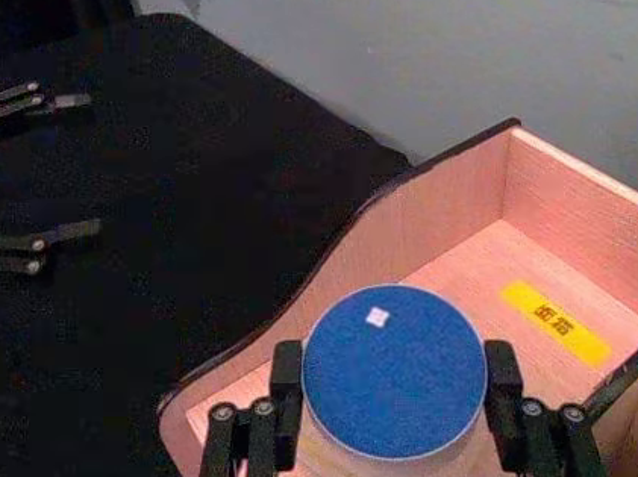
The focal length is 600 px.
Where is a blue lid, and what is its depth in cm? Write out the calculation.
Location: (396, 373)
Endpoints: (302, 372), (485, 372)
Span in the image = 485 - 302 = 183 px
Physical span ≈ 4.6 cm
Depth = focal length · physical span / span in the image = 600 · 4.6 / 183 = 15.1 cm
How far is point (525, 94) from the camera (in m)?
0.36
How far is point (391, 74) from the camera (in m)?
0.46
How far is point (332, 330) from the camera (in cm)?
15.8
